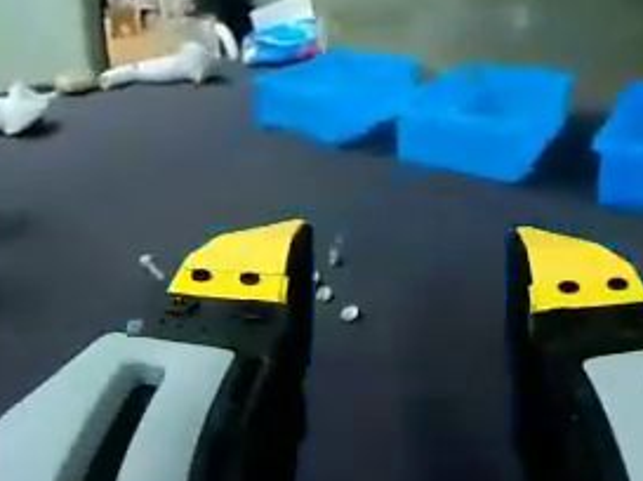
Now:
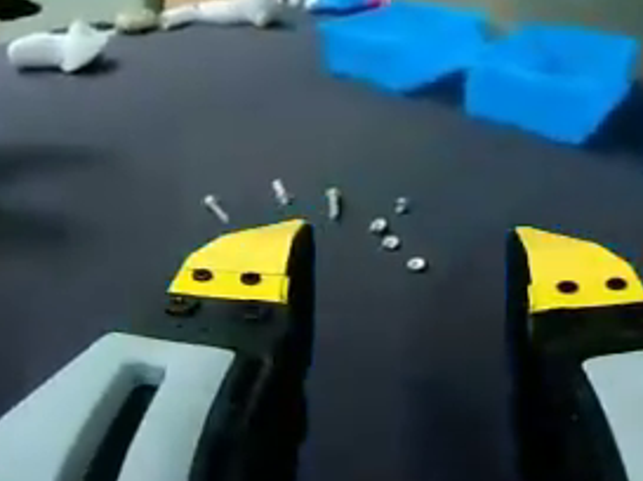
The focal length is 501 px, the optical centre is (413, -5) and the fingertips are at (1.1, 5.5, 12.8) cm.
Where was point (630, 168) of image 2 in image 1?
[567, 202]
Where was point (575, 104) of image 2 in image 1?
[510, 143]
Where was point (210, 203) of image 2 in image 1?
[146, 262]
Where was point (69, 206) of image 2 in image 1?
[16, 270]
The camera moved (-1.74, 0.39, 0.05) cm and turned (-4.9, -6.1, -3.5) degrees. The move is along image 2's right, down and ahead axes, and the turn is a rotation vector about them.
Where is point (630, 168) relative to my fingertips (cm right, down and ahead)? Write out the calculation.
Match in image 1: (567, 202)
Lens distortion: too large to triangulate
Depth by eye ≈ 31.6 cm
Right of the camera ≈ 15.3 cm
Down from the camera ≈ 12.3 cm
Offset = (right, down, depth) - fingertips = (15.3, 12.3, 31.6) - (1.1, 5.5, 12.8) = (14.2, 6.8, 18.8) cm
Would closing now pinch that exact spot? no
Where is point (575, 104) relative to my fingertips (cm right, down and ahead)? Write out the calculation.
Match in image 1: (510, 143)
Lens distortion: too large to triangulate
Depth by eye ≈ 35.2 cm
Right of the camera ≈ 12.0 cm
Down from the camera ≈ 8.1 cm
Offset = (right, down, depth) - fingertips = (12.0, 8.1, 35.2) - (1.1, 5.5, 12.8) = (10.9, 2.6, 22.4) cm
Would closing now pinch that exact spot? no
